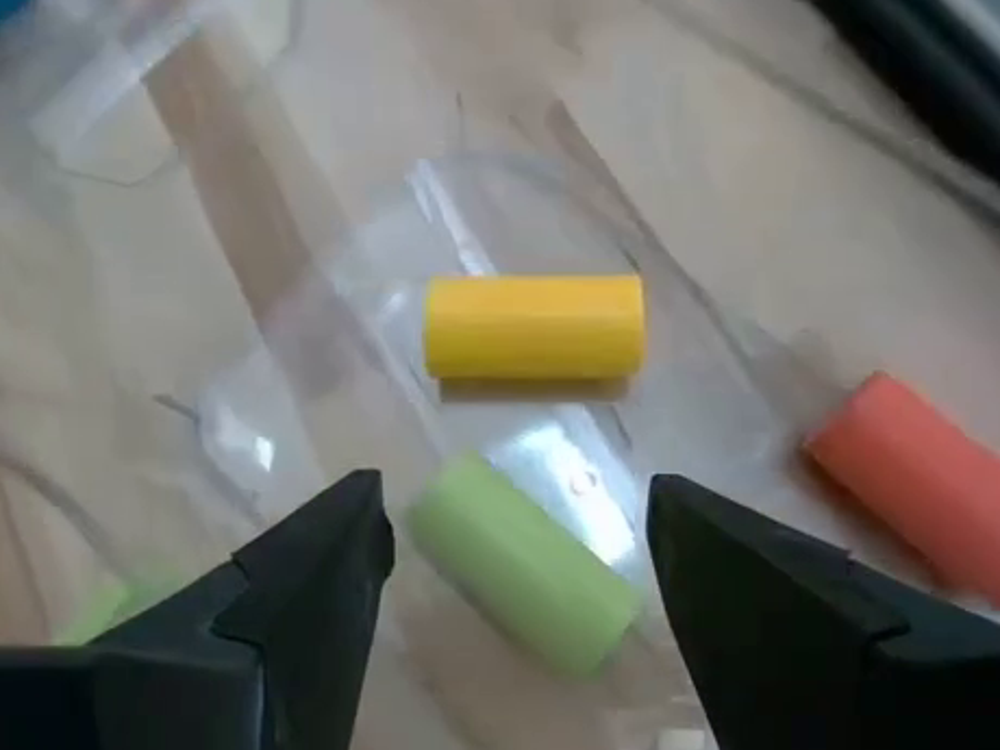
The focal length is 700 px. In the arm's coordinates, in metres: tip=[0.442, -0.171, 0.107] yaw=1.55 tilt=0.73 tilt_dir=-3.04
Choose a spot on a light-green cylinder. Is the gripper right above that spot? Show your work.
Light-green cylinder: pixel (522, 561)
Where the gripper would land: (529, 565)
Gap right in the picture: about -0.002 m
Gap up in the picture: about 0.001 m
Picture right, in the arm's axes = (cos(yaw), sin(yaw)) = (cos(1.55), sin(1.55)) = (0.021, 1.000)
Picture up, in the arm's axes = (-sin(yaw), cos(yaw)) = (-1.000, 0.021)
Move = gap right * picture right + gap up * picture up = -0.002 * (0.021, 1.000) + 0.001 * (-1.000, 0.021) = (-0.001, -0.002) m
Goal = tip + move = (0.442, -0.171) + (-0.001, -0.002) = (0.441, -0.173) m
Length of the move = sqrt((-0.001)^2 + (-0.002)^2) = 0.002 m
Lined up (within 0.02 m)? 0.002 < 0.02, so yes
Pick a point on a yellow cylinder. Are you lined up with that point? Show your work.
Yellow cylinder: pixel (535, 329)
Where the gripper would land: (529, 565)
Gap right in the picture: about 0.004 m
Gap up in the picture: about 0.061 m
Picture right, in the arm's axes = (cos(yaw), sin(yaw)) = (cos(1.55), sin(1.55)) = (0.021, 1.000)
Picture up, in the arm's axes = (-sin(yaw), cos(yaw)) = (-1.000, 0.021)
Move = gap right * picture right + gap up * picture up = 0.004 * (0.021, 1.000) + 0.061 * (-1.000, 0.021) = (-0.061, 0.005) m
Goal = tip + move = (0.442, -0.171) + (-0.061, 0.005) = (0.381, -0.166) m
Length of the move = sqrt((-0.061)^2 + 0.005^2) = 0.061 m
Lined up (within 0.02 m)? 0.061 >= 0.02, so no
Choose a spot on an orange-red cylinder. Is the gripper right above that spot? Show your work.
Orange-red cylinder: pixel (944, 501)
Where the gripper would land: (529, 565)
Gap right in the picture: about 0.107 m
Gap up in the picture: about 0.013 m
Picture right, in the arm's axes = (cos(yaw), sin(yaw)) = (cos(1.55), sin(1.55)) = (0.021, 1.000)
Picture up, in the arm's axes = (-sin(yaw), cos(yaw)) = (-1.000, 0.021)
Move = gap right * picture right + gap up * picture up = 0.107 * (0.021, 1.000) + 0.013 * (-1.000, 0.021) = (-0.011, 0.107) m
Goal = tip + move = (0.442, -0.171) + (-0.011, 0.107) = (0.431, -0.064) m
Length of the move = sqrt((-0.011)^2 + 0.107^2) = 0.108 m
Lined up (within 0.02 m)? 0.108 >= 0.02, so no
